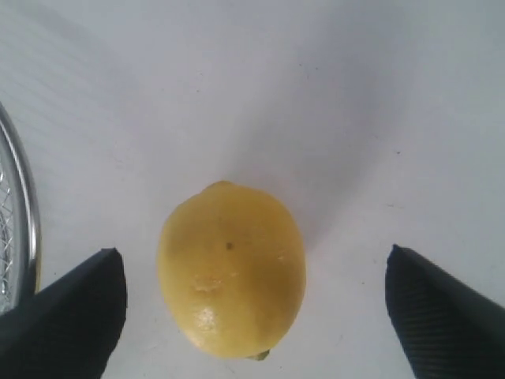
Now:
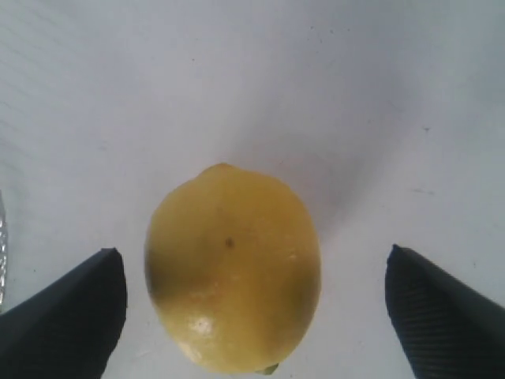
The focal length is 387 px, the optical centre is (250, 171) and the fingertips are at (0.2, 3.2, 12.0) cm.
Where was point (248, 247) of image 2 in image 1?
[245, 250]
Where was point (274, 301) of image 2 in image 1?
[266, 294]
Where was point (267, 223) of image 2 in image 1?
[261, 230]
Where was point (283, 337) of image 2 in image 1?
[274, 325]
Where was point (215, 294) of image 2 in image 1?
[217, 288]
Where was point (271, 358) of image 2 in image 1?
[264, 344]
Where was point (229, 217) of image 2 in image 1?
[228, 225]
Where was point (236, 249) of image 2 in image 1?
[234, 251]
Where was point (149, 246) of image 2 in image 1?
[160, 251]
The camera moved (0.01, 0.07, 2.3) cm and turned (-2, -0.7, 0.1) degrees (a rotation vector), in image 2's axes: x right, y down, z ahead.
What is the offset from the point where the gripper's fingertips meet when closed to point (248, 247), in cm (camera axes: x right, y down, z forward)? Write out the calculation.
In image 1: (245, 250)
Lens distortion: small
Without the rotation = (245, 250) rotated by (2, 0.7, -0.1) degrees = (250, 236)
Parallax in y = 236 − 247 = -11 px
Pixels from centre = 236 − 171 = 65 px
Depth = (focal length × move down − pixels from centre × move ahead) / parallax = (387 × 0.07 − 65 × 2.3) / (-11) = (27.09 − 149.5) / (-11) = -122.41 / (-11) = 11.1 cm
Right of the camera = (x − centre x) × depth / focal length = (248 − 250) × 11.1 / 387 = -0.1 cm
Down from the camera = (y − centre y) × depth / focal length = (247 − 171) × 11.1 / 387 = 2.2 cm
Offset = (right, down, depth) − fingertips = (-0.1, 2.2, 11.1) − (0.2, 3.2, 12.0) = (-0.3, -1.0, -0.9) cm
Is that point where the fingertips would close? maybe
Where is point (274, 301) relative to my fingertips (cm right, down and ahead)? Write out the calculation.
In image 1: (266, 294)
Lens distortion: small
Without the rotation = (266, 294) rotated by (2, 0.7, -0.1) degrees = (271, 279)
Parallax in y = 279 − 301 = -22 px
Pixels from centre = 279 − 171 = 108 px
Depth = (focal length × move down − pixels from centre × move ahead) / parallax = (387 × 0.07 − 108 × 2.3) / (-22) = (27.09 − 248.4) / (-22) = -221.31 / (-22) = 10.1 cm
Right of the camera = (x − centre x) × depth / focal length = (274 − 250) × 10.1 / 387 = 0.6 cm
Down from the camera = (y − centre y) × depth / focal length = (301 − 171) × 10.1 / 387 = 3.4 cm
Offset = (right, down, depth) − fingertips = (0.6, 3.4, 10.1) − (0.2, 3.2, 12.0) = (0.4, 0.2, -1.9) cm
Is that point where the fingertips would close? yes
